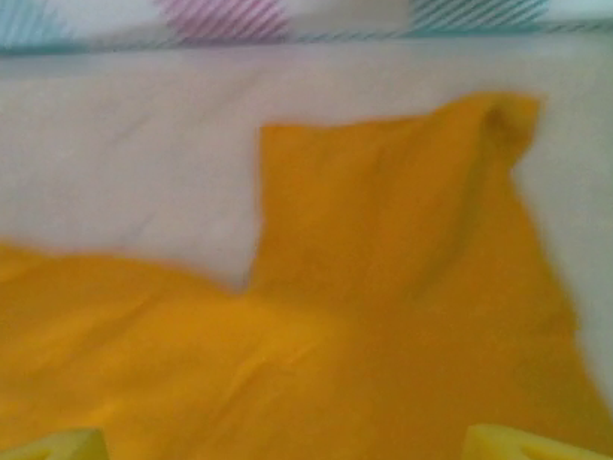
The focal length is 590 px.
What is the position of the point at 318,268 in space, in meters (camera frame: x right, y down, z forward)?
(0.007, 0.024, 0.363)

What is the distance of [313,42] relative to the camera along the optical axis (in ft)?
1.406

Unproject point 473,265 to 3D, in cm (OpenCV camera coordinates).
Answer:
(9.7, 2.1, 34.9)

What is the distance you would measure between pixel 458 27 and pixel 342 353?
0.780 feet

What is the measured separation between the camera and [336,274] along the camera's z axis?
361mm

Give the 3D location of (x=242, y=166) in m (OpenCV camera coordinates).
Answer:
(-0.044, -0.043, 0.400)

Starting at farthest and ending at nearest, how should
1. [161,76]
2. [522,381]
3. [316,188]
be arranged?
1. [161,76]
2. [316,188]
3. [522,381]

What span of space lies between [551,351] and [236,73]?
0.902 feet

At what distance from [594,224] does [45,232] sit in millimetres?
361

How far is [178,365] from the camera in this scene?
14.15 inches

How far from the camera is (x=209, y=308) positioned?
361 mm

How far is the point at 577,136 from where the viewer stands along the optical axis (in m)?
0.371

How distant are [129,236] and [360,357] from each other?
177 mm

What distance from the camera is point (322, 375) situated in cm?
34.6

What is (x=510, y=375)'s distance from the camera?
332 millimetres

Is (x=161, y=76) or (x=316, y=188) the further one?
(x=161, y=76)

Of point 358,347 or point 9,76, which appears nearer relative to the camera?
point 358,347

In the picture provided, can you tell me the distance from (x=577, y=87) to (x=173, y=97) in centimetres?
27.3

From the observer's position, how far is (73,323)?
0.373 metres

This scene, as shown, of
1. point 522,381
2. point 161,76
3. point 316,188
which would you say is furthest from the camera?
point 161,76

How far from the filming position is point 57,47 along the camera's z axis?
0.464 m

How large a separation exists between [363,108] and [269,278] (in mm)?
132

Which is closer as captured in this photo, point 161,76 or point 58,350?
point 58,350
